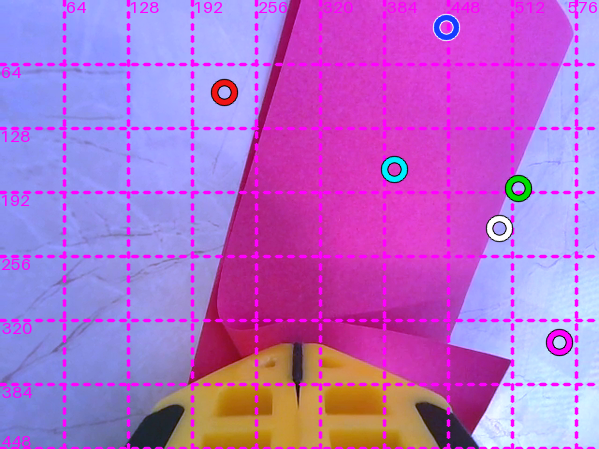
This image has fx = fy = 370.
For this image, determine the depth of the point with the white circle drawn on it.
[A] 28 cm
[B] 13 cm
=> [B] 13 cm
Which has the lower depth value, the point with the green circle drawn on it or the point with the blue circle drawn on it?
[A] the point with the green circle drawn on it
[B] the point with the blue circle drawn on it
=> [B] the point with the blue circle drawn on it
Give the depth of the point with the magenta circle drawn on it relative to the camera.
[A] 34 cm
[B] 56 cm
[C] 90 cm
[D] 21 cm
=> [D] 21 cm
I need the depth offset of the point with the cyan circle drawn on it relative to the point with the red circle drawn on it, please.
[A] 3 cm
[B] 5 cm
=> [A] 3 cm
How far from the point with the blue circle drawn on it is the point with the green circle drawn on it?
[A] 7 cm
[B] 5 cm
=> [A] 7 cm
